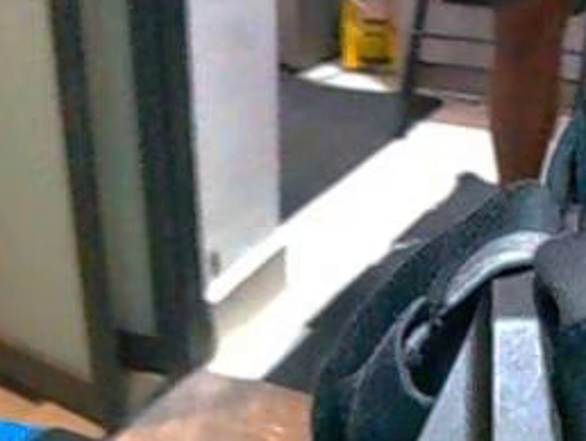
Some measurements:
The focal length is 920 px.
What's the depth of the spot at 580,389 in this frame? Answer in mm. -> 77 mm
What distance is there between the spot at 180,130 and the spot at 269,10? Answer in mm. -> 231 mm
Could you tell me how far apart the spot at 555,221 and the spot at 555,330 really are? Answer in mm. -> 28 mm
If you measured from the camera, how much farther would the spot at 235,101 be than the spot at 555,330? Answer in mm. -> 1123 mm
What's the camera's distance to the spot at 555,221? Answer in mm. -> 108 mm
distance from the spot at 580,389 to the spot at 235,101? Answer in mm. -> 1145 mm
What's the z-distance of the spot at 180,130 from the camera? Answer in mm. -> 1117 mm
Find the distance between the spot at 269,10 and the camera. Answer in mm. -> 1233 mm
